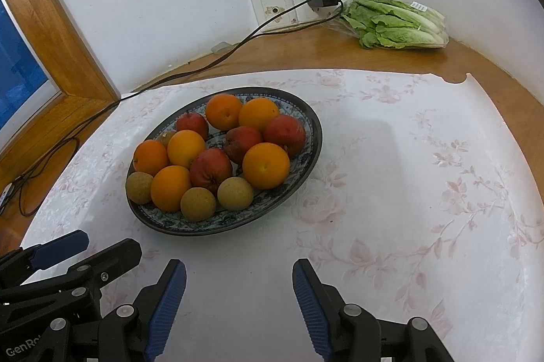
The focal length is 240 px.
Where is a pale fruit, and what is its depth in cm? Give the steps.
Position in the image: (234, 191)
Edges: (217, 194), (253, 194)
Apparent size = 253 − 217 = 36 px
Actual size ≈ 2.4 cm
Distance = focal length × actual size / apparent size = 240 × 2.4 / 36 = 16.0 cm
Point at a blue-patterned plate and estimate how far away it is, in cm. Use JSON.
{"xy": [160, 220], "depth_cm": 17.2}
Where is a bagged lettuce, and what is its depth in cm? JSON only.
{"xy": [382, 22], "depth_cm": 25.9}
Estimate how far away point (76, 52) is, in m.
0.313
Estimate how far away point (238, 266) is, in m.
0.150
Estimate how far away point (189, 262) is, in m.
0.161
